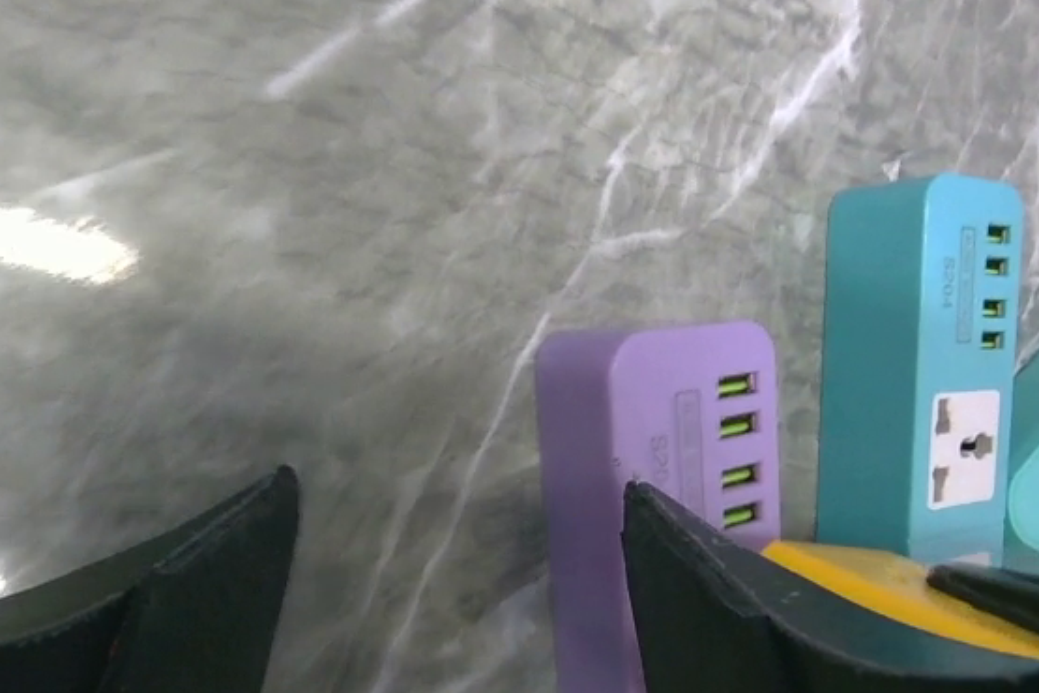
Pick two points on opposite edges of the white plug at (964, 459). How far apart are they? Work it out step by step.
Physical size: about 3.4 cm
Endpoints: (964, 392), (964, 504)
Size in the image = 504 - 392 = 112 px
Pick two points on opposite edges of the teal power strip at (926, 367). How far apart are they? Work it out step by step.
Physical size: about 5.6 cm
Endpoints: (822, 362), (1011, 372)
Size in the image = sqrt((1011 - 822)^2 + (372 - 362)^2) = 189 px
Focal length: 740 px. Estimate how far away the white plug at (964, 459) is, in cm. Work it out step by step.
Distance = focal length * physical size / size in the image = 740 * 3.4 / 112 = 22.5 cm
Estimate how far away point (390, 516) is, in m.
0.165
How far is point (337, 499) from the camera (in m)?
0.159
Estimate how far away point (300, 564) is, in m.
0.156
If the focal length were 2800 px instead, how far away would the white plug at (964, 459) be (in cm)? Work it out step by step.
Distance = focal length * physical size / size in the image = 2800 * 3.4 / 112 = 85.0 cm
